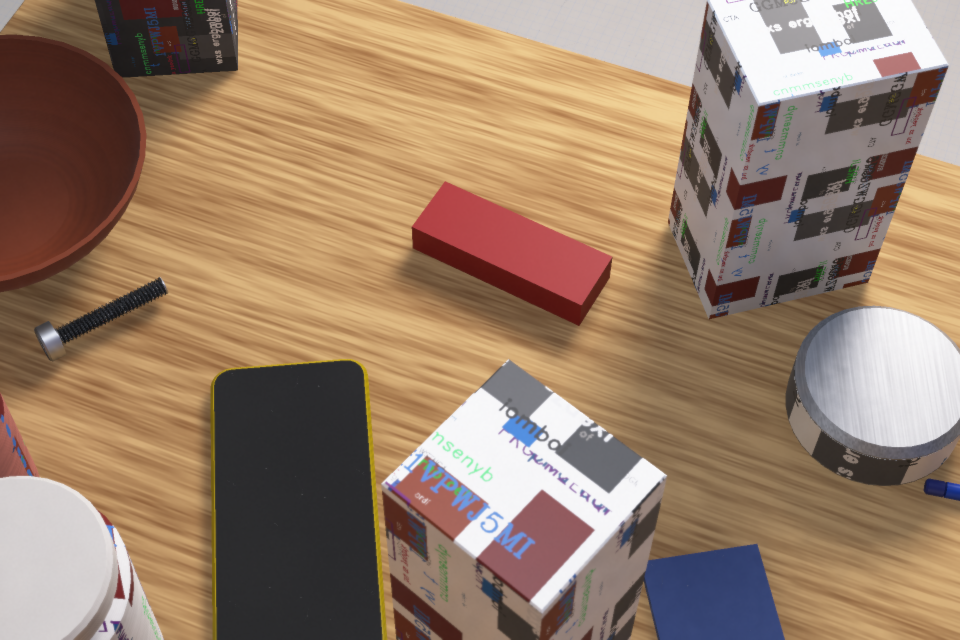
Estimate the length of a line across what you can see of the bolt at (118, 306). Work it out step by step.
Actual span ≈ 6.8 cm
Edges: (41, 345), (164, 284)
Apparent span = √((164 − 41)² + (345 − 284)²) = 137 px
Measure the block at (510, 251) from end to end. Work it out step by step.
Actual span ≈ 10.1 cm
Edges: (424, 211), (599, 293)
Apparent span = √((599 − 424)² + (293 − 211)²) = 193 px
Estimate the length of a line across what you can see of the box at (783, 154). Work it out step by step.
Actual span ≈ 10.7 cm
Edges: (683, 137), (907, 176)
Apparent span = √((907 − 683)² + (176 − 137)²) = 227 px
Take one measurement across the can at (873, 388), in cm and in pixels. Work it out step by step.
Actual span ≈ 8.7 cm
Edges: (873, 306), (873, 484)
Apparent span = 484 − 306 = 178 px
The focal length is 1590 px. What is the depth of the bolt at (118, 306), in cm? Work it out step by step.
Depth = focal length × actual span ÷ apparent span = 1590 × 6.8 ÷ 137 = 78.9 cm
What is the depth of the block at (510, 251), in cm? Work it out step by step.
Depth = focal length × actual span ÷ apparent span = 1590 × 10.1 ÷ 193 = 83.2 cm
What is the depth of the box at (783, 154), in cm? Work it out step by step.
Depth = focal length × actual span ÷ apparent span = 1590 × 10.7 ÷ 227 = 74.9 cm
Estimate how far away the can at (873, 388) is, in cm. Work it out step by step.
Depth = focal length × actual span ÷ apparent span = 1590 × 8.7 ÷ 178 = 77.7 cm
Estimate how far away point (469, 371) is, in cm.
79.1
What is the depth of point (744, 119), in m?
0.69
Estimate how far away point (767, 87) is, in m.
0.68
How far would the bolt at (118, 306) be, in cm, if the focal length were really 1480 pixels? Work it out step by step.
Depth = focal length × actual span ÷ apparent span = 1480 × 6.8 ÷ 137 = 73.5 cm
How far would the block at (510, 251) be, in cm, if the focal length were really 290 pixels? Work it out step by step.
Depth = focal length × actual span ÷ apparent span = 290 × 10.1 ÷ 193 = 15.2 cm
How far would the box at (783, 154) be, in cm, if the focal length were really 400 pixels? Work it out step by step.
Depth = focal length × actual span ÷ apparent span = 400 × 10.7 ÷ 227 = 18.9 cm
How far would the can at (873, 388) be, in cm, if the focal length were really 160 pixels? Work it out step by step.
Depth = focal length × actual span ÷ apparent span = 160 × 8.7 ÷ 178 = 7.8 cm
